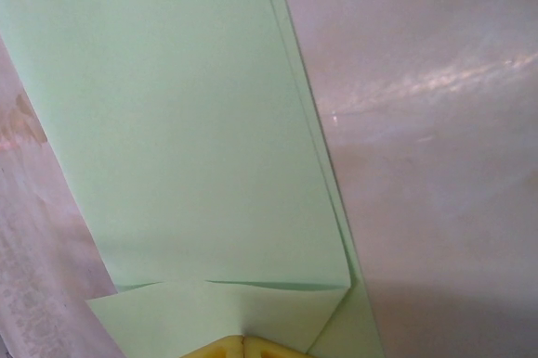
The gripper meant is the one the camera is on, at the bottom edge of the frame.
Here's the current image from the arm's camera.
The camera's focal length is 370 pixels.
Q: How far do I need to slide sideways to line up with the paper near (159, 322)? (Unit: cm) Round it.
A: left: 3
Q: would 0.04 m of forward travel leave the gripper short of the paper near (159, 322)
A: No.
